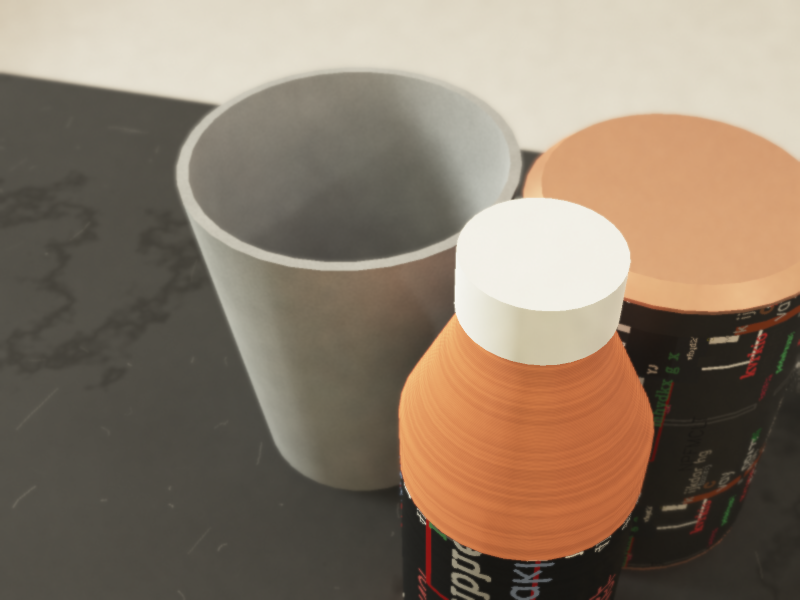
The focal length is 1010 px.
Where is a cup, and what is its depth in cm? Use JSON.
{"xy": [341, 202], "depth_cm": 31.8}
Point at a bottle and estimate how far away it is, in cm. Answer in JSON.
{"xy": [525, 416], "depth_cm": 18.0}
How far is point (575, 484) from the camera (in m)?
0.185
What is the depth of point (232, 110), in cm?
28.2
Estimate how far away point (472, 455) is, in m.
0.186
